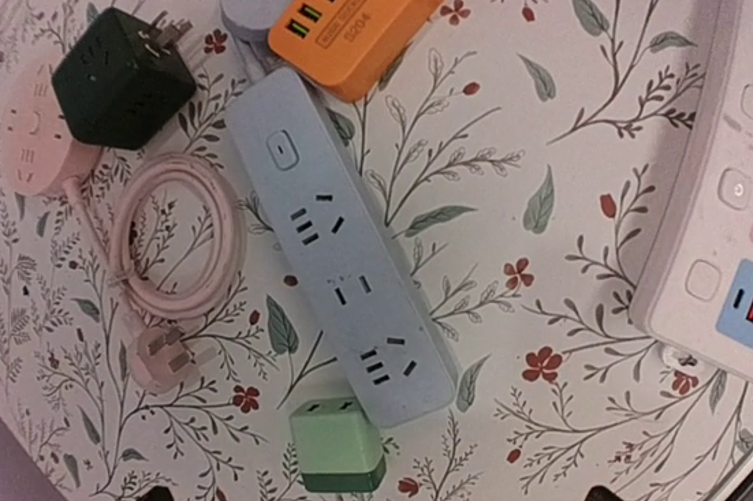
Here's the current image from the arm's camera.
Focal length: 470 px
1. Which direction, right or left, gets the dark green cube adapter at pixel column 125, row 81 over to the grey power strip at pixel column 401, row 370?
Right
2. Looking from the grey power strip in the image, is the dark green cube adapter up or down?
Up
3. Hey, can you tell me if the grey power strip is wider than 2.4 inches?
No
